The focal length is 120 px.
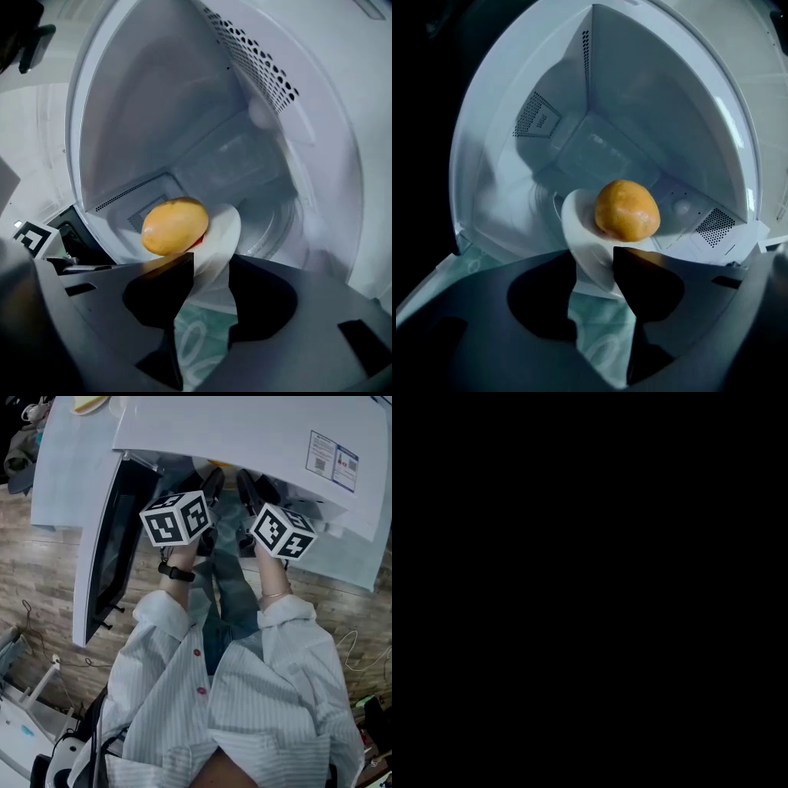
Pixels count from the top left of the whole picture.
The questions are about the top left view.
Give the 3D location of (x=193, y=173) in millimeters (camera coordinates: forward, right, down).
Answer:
(307, -8, -60)

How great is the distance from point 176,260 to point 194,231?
0.04 metres

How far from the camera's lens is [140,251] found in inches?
8.57

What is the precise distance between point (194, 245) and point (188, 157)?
23.0 cm

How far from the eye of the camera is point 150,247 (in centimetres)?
12.2

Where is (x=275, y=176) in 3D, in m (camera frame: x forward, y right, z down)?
(0.202, 0.162, -0.043)

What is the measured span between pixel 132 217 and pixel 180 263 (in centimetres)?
20.8

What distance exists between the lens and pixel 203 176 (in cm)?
29.7

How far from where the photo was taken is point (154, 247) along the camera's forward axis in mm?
121

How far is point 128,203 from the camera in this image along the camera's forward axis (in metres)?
0.24

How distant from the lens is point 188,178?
0.32 meters

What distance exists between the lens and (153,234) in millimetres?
120

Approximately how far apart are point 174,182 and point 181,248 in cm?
24.1

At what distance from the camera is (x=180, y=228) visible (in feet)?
0.38
